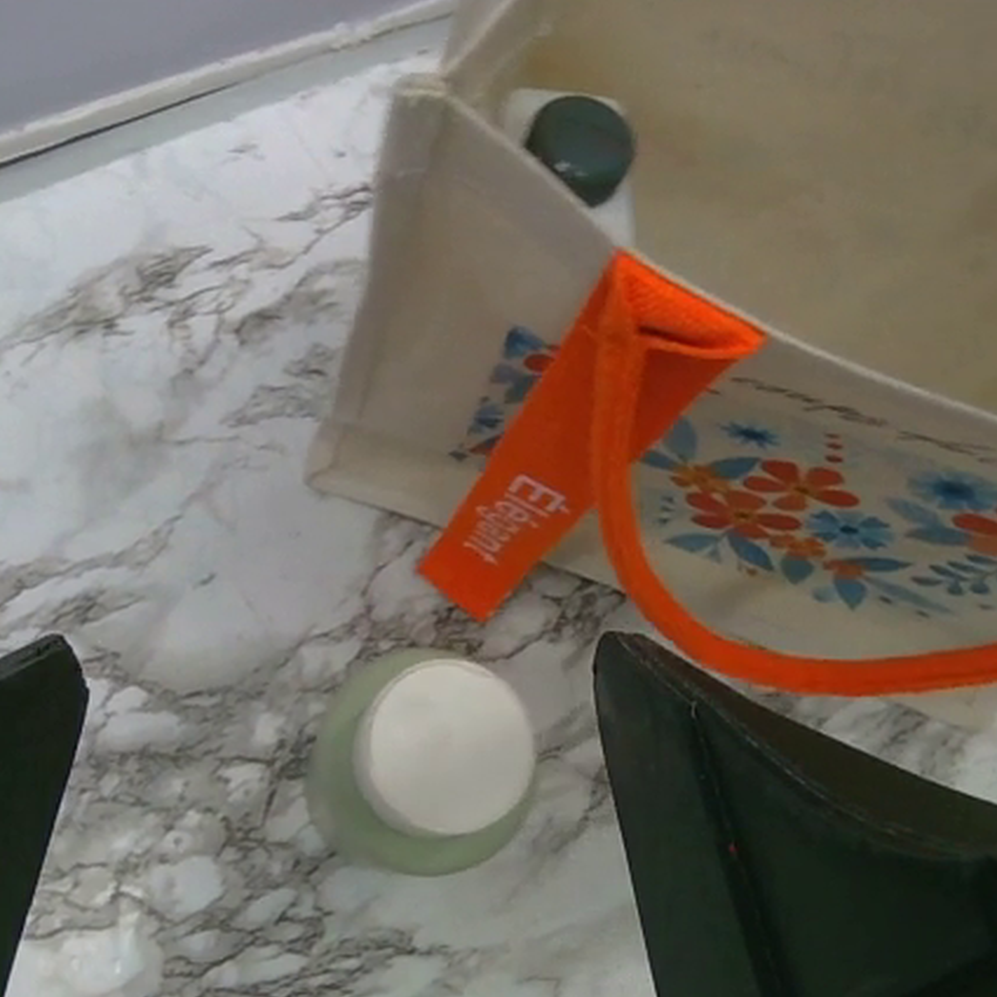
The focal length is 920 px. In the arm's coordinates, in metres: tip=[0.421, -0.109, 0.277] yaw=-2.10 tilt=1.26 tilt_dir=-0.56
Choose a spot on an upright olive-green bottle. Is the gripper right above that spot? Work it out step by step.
Upright olive-green bottle: at (428, 758)
Going straight down, the gripper lands at: (300, 813)
Gap right in the picture ~ 0.031 m
Gap up in the picture ~ -0.001 m
Picture right, in the arm's axes = (cos(yaw), sin(yaw)) = (cos(-2.10), sin(-2.10)) = (-0.505, -0.863)
Picture up, in the arm's axes = (-sin(yaw), cos(yaw)) = (0.863, -0.505)
Move = gap right * picture right + gap up * picture up = 0.031 * (-0.505, -0.863) + (-0.001) * (0.863, -0.505) = (-0.017, -0.026) m
Goal = tip + move = (0.421, -0.109) + (-0.017, -0.026) = (0.404, -0.135) m
Distance to move = sqrt((-0.017)**2 + (-0.026)**2) = 0.031 m
Lined up (within 0.02 m)? 0.031 >= 0.02, so no
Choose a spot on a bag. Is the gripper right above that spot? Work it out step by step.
Bag: at (491, 247)
Going straight down, the gripper lands at: (300, 813)
Gap right in the picture ~ 0.043 m
Gap up in the picture ~ 0.123 m
Picture right, in the arm's axes = (cos(yaw), sin(yaw)) = (cos(-2.10), sin(-2.10)) = (-0.505, -0.863)
Picture up, in the arm's axes = (-sin(yaw), cos(yaw)) = (0.863, -0.505)
Move = gap right * picture right + gap up * picture up = 0.043 * (-0.505, -0.863) + 0.123 * (0.863, -0.505) = (0.084, -0.099) m
Goal = tip + move = (0.421, -0.109) + (0.084, -0.099) = (0.505, -0.208) m
Distance to move = sqrt(0.084**2 + (-0.099)**2) = 0.130 m
Lined up (within 0.02 m)? 0.130 >= 0.02, so no
